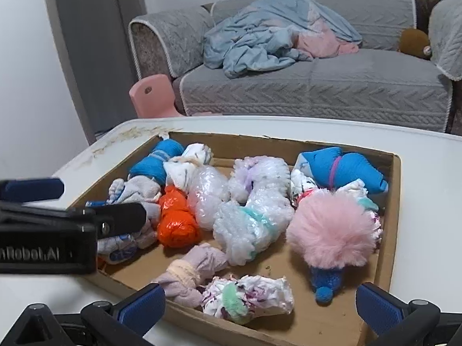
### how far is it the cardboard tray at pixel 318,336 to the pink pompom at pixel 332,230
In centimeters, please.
7.6

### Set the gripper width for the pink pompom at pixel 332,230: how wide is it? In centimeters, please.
6.5

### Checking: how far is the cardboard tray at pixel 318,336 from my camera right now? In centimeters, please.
19.5

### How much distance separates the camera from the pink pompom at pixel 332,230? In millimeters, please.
203

